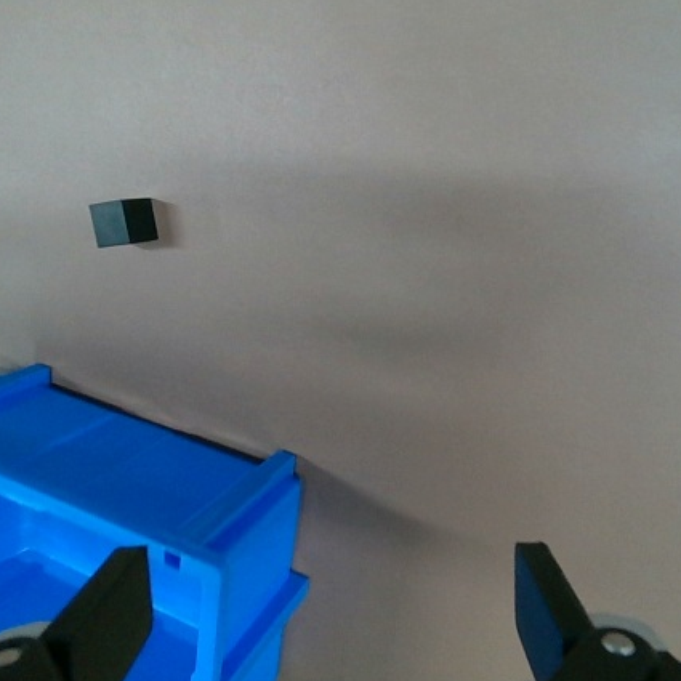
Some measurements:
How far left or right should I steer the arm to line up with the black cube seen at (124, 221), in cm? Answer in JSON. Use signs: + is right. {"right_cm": -17.9}
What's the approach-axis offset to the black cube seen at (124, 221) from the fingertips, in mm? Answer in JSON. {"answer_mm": 329}
